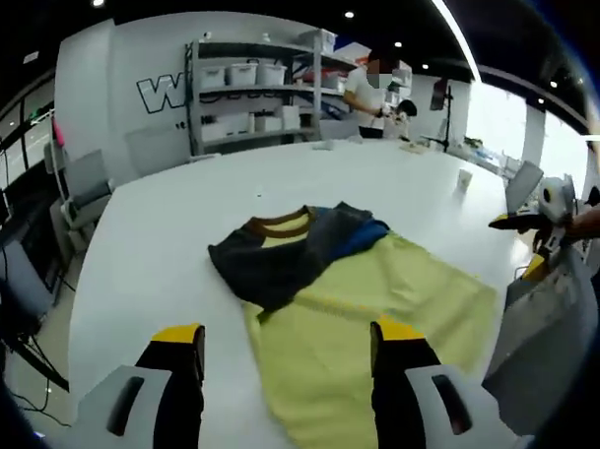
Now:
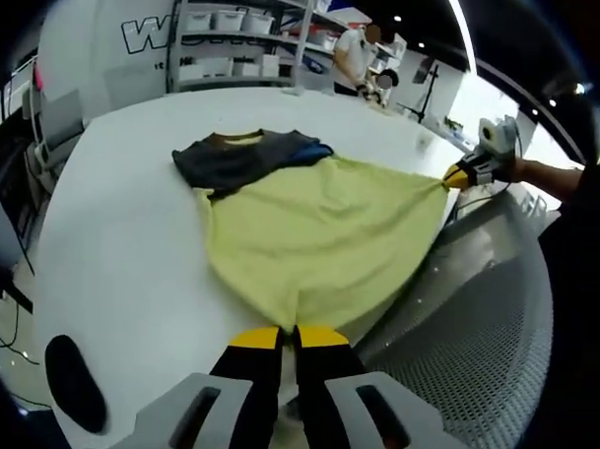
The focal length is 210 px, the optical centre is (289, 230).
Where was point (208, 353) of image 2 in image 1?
out of view
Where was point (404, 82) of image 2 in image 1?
[422, 111]
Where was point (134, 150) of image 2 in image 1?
[163, 239]
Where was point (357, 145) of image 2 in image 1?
[409, 206]
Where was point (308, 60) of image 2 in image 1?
[326, 106]
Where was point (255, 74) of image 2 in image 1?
[278, 128]
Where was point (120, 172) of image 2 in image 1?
[151, 273]
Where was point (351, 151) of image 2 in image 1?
[406, 217]
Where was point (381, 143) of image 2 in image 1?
[429, 195]
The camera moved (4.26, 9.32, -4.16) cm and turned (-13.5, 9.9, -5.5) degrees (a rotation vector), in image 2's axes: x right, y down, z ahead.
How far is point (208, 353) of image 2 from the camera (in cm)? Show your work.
In image 1: out of view, so can't triangulate
Estimated depth ≈ 14.9 cm
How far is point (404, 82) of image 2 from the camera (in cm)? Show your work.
In image 1: (422, 111)
Lens distortion: too large to triangulate
Estimated depth ≈ 352.5 cm
